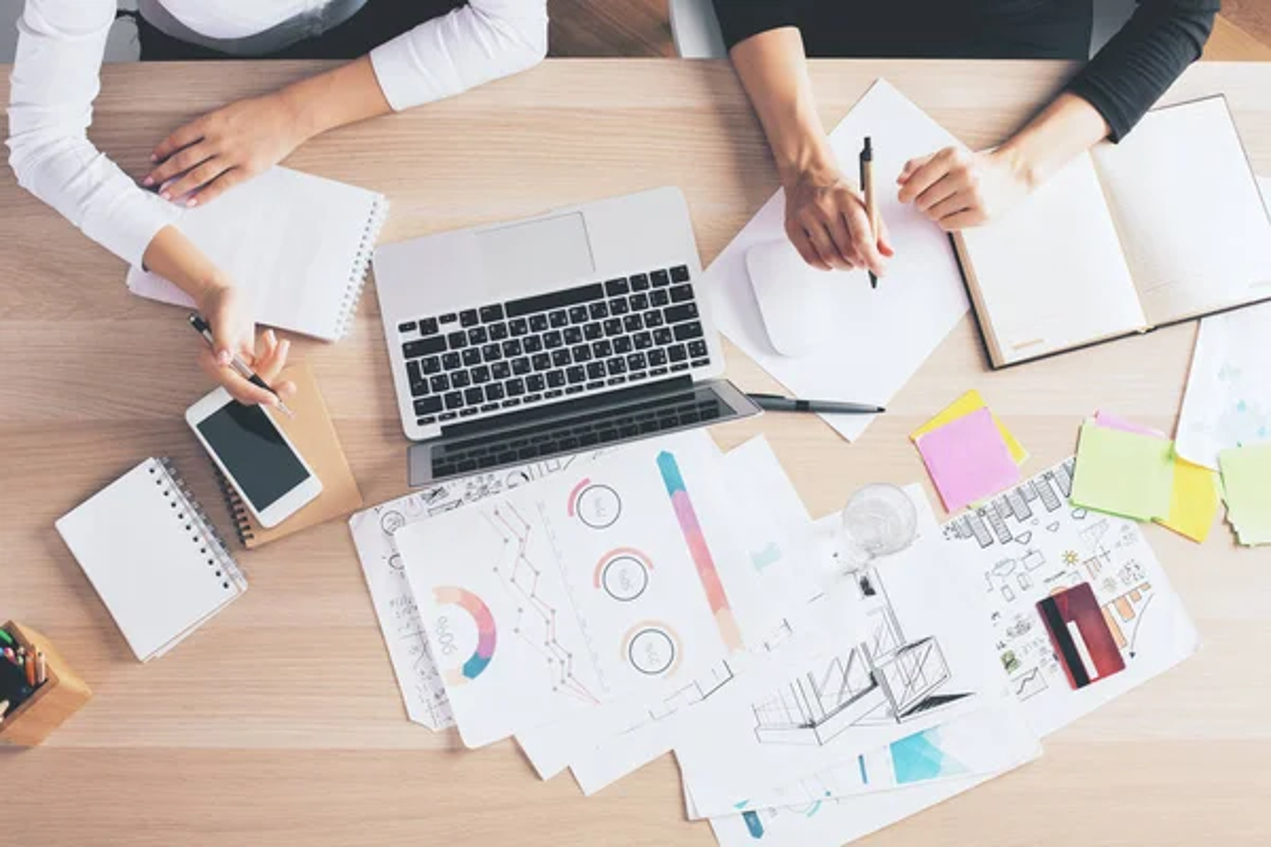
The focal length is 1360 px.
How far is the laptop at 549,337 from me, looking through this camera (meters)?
1.27 m
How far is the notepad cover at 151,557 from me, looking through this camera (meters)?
1.24 m
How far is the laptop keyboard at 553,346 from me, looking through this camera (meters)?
1.27 m
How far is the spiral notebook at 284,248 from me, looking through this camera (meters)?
1.28 m
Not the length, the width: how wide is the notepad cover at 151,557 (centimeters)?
12 cm
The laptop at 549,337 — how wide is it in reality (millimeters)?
297 mm
